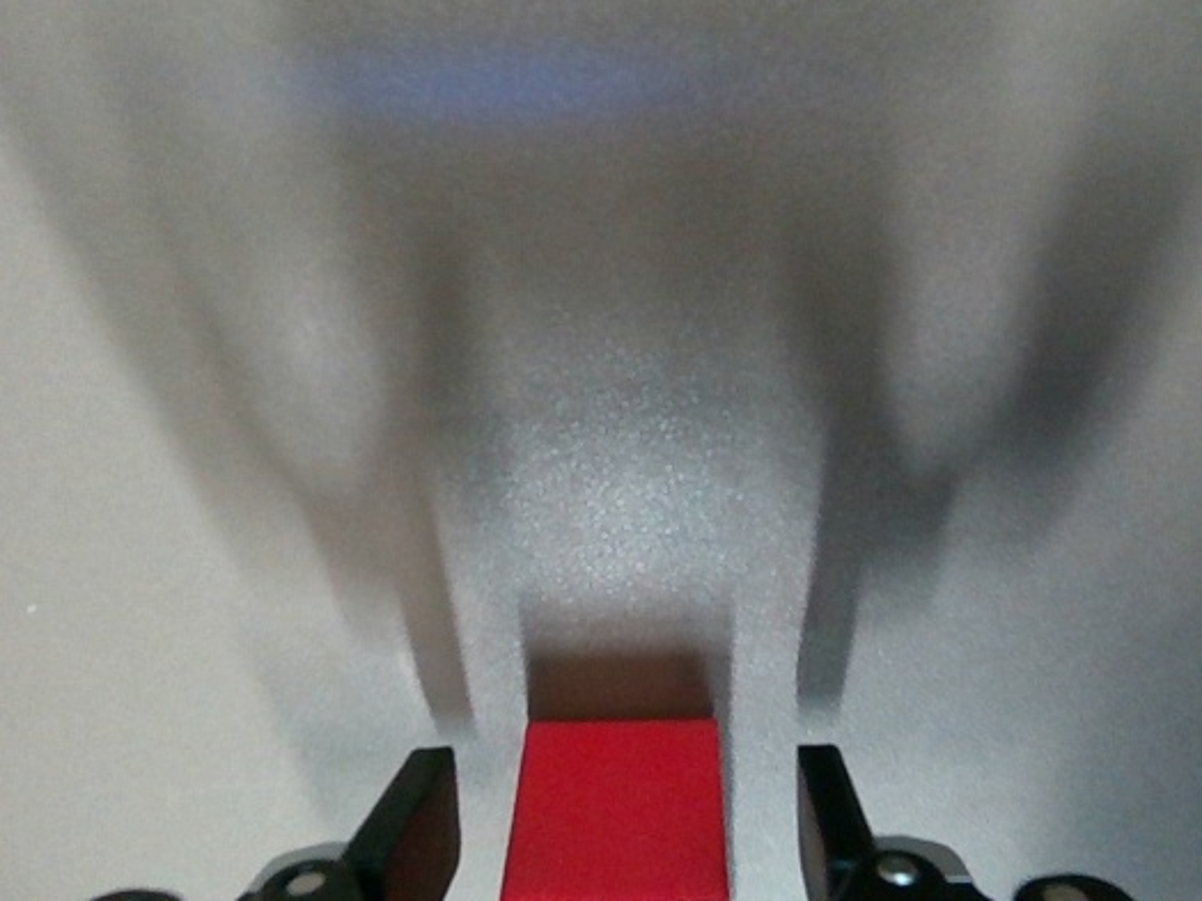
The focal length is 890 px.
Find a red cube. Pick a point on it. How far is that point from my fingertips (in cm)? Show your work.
Where the fingertips would meet: at (625, 782), depth ≈ 16.4 cm
Red cube: at (615, 812), depth ≈ 14.2 cm
Forward = object depth − fingertip depth = 14.2 − 16.4 = -2.2 cm
Right of the fingertips ≈ 0.0 cm
Down from the fingertips ≈ -0.3 cm
Distance = √(forward² + right² + down²) = √((-2.2)² + 0.0² + (-0.3)²) = 2.2 cm
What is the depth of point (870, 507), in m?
0.136
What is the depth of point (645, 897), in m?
0.129
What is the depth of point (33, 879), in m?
0.187
